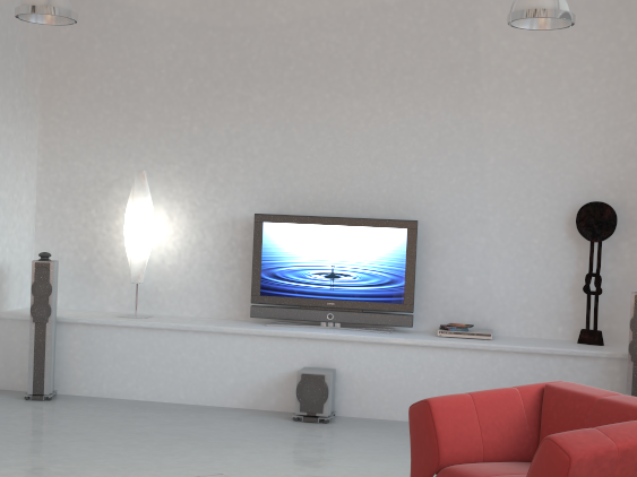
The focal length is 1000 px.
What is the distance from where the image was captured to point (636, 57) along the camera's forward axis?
26.4 feet

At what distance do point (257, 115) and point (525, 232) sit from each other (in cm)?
246

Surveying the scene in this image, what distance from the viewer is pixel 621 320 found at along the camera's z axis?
8.07 metres

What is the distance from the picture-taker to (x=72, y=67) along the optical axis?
8.89 metres

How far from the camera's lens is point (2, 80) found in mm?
8288

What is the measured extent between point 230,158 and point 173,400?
2.11 meters

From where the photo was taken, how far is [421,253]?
8.35 metres

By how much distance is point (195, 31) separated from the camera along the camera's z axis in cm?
868

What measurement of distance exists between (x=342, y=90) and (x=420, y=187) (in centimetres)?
105

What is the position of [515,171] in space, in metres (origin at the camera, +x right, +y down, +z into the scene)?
(1.61, -0.55, 8.21)

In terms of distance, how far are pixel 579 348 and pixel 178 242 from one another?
3493mm

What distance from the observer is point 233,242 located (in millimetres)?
8641

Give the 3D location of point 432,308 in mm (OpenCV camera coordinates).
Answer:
(951, 580, 8340)

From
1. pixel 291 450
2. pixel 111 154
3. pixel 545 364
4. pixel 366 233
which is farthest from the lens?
pixel 111 154

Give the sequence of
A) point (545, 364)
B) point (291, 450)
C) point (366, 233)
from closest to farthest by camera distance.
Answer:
point (291, 450)
point (545, 364)
point (366, 233)

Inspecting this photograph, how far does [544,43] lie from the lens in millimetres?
8156

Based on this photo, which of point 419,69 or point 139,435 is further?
point 419,69

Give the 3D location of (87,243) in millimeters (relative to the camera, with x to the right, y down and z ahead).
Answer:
(-2040, 46, 8877)

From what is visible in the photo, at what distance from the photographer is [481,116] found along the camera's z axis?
8255 mm

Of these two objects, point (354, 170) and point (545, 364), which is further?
point (354, 170)

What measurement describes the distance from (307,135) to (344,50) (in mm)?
774

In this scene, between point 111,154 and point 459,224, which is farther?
point 111,154

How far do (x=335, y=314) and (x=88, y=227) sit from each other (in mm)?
2374
